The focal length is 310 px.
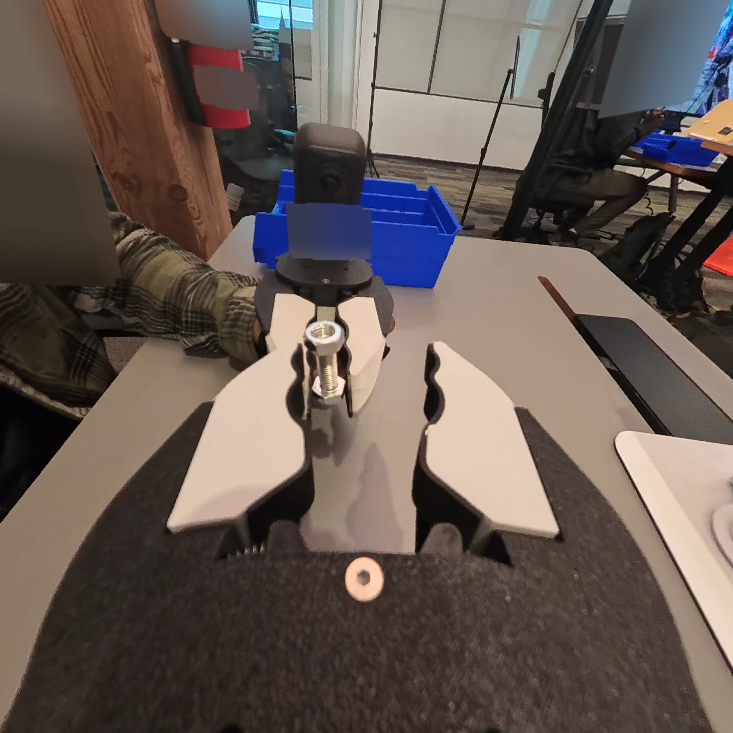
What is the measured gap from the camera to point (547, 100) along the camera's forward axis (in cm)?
184.4

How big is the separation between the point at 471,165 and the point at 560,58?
1384 millimetres

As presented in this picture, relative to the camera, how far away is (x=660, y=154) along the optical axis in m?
1.728

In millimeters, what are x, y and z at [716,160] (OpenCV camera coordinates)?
(2067, -1218, 1815)

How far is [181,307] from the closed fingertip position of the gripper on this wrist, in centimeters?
28.5

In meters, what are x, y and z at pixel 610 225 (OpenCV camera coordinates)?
(2.463, -1.422, 3.108)

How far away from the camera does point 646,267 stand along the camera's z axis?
215.7cm

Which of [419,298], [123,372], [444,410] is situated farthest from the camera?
[419,298]

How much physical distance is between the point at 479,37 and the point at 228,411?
542.6 cm

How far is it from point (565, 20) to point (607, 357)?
17.661 feet

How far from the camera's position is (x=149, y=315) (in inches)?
13.76

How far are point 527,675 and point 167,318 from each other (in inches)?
15.95

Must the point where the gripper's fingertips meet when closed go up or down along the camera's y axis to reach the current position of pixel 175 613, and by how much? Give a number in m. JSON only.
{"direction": "down", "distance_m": 0.045}

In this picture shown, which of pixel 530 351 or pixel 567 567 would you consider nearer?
pixel 567 567

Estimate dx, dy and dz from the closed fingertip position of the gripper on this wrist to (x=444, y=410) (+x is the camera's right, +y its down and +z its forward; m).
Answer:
(0.023, 0.022, -0.054)

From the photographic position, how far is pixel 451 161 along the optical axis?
4.474m

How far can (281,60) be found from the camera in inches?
101.12

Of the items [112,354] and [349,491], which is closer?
[349,491]

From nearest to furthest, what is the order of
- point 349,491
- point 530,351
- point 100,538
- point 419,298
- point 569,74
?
1. point 100,538
2. point 349,491
3. point 530,351
4. point 419,298
5. point 569,74

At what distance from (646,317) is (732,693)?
490mm

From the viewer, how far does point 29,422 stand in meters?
0.292

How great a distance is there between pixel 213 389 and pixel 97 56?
61.9 cm

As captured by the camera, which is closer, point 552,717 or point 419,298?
point 552,717

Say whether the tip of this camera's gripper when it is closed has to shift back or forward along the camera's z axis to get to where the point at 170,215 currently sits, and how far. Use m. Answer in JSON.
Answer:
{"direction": "forward", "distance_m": 0.523}

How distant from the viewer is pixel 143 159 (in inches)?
23.45

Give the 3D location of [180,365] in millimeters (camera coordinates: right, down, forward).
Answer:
(-208, -1, 343)

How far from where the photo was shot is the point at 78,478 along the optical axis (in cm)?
24.7
